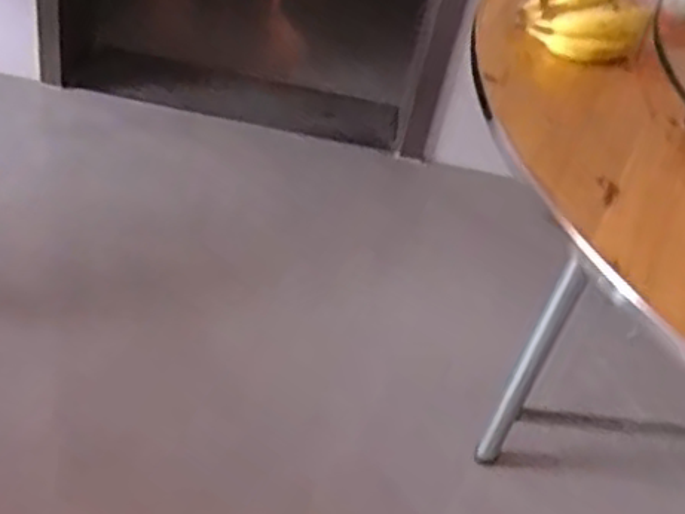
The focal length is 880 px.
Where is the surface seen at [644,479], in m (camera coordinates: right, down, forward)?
(0.561, 0.413, 1.676)

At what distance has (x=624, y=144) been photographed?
1.085 m

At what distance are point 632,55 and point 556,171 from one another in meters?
0.336

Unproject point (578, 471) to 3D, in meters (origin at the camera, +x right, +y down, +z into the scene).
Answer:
(0.444, 0.404, 1.689)

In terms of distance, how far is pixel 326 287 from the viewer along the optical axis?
6.178 feet

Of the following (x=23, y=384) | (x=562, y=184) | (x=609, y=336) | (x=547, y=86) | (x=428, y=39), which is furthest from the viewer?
(x=428, y=39)

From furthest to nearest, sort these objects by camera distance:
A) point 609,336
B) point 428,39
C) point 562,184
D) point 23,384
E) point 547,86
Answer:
point 428,39 → point 609,336 → point 23,384 → point 547,86 → point 562,184

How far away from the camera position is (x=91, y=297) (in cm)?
178.2

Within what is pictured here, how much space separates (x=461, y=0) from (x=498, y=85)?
940 mm

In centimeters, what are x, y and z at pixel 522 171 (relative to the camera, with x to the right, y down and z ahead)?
(20.3, -9.7, 100.2)

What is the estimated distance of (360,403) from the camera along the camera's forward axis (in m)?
1.764

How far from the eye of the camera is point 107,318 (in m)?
1.767

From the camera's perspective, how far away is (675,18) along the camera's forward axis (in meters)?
1.387

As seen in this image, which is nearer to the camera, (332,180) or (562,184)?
(562,184)

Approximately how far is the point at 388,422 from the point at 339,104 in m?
0.945

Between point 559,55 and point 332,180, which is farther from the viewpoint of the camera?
point 332,180

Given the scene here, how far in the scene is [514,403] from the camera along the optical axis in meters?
1.500

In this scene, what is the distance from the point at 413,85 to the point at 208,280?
0.742m

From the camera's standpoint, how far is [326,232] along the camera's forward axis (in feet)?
6.309

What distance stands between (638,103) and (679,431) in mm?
763

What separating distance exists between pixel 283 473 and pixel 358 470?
143mm

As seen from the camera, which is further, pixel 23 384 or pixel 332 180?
pixel 332 180

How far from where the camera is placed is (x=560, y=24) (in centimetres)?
123.8
